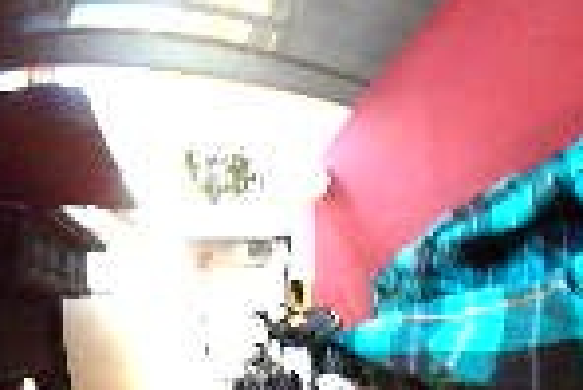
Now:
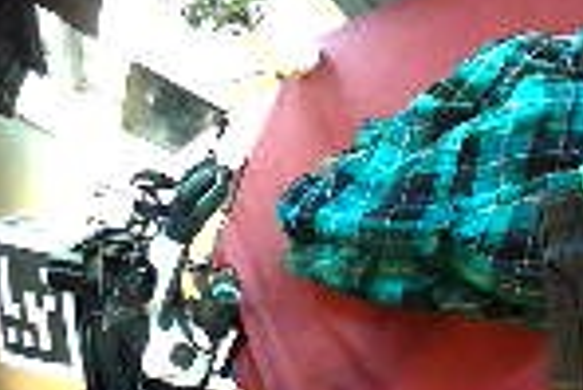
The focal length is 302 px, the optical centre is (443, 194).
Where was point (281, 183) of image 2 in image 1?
[337, 312]
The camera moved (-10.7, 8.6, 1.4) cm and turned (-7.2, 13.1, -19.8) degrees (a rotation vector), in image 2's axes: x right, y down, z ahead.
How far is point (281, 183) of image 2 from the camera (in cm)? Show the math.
In image 1: (337, 312)
Lens distortion: too large to triangulate
Estimated depth ≈ 52.2 cm
